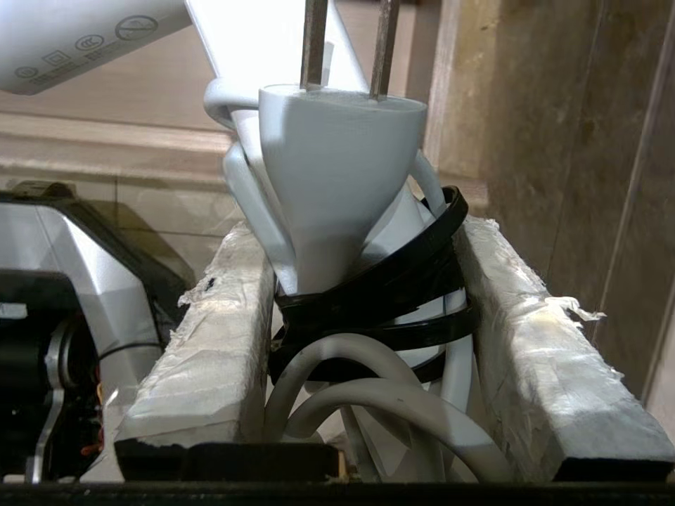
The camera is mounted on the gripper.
Q1. In this picture, how far from the camera is the point at (17, 346)?
A1. 24.7 in

Q2. How far off is the point at (493, 150) from the point at (17, 346)?
A2. 27.8 in

Q3. The point at (37, 286) is less than 60 in from camera, true? Yes or no?
A3. Yes

Q4. Which is closest to the camera between the point at (533, 149) and the point at (86, 414)?
A4. The point at (533, 149)

Q5. Range to the point at (605, 204)?
A5. 14.8 in

Q6. nearer the camera? the point at (216, 214) or the point at (493, 150)
A6. The point at (493, 150)

Q7. Find the real distance, not the image one, between the point at (86, 414) and the point at (216, 214).
A7. 15.4 in

